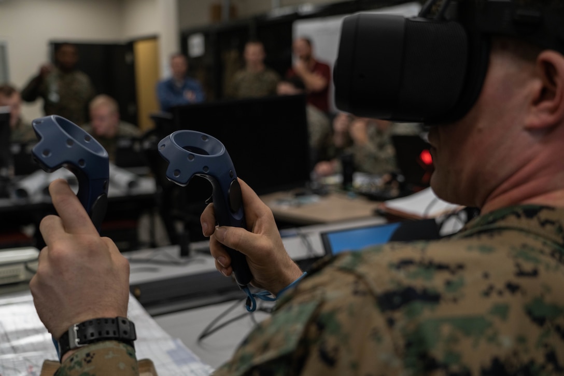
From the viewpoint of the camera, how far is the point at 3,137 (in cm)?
283

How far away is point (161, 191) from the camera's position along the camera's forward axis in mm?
2172

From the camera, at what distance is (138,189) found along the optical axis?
3125mm

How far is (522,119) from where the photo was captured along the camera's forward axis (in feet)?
1.52

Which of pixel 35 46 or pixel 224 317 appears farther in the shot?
pixel 35 46

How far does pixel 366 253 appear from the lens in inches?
16.3

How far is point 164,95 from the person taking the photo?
628 centimetres

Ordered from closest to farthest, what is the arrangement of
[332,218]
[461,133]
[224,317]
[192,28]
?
[461,133] < [224,317] < [332,218] < [192,28]

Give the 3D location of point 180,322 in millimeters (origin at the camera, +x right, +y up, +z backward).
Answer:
(-221, -292, -1206)

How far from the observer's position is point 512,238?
438 millimetres

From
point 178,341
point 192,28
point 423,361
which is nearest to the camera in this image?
point 423,361

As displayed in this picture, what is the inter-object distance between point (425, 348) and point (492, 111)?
0.21m

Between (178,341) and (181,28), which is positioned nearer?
(178,341)

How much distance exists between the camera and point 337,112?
5.14m

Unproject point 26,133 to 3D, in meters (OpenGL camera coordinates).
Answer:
(-1.97, 0.42, -4.29)

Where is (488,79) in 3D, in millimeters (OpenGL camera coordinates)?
(173, 91, -465)

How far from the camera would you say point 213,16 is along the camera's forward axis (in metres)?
7.38

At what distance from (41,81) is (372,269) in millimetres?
6597

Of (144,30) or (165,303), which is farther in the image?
(144,30)

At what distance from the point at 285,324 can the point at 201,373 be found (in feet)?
1.90

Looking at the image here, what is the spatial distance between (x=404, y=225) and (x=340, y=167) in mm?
1893

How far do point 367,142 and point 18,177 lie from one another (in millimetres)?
2096

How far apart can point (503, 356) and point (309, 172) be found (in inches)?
68.0
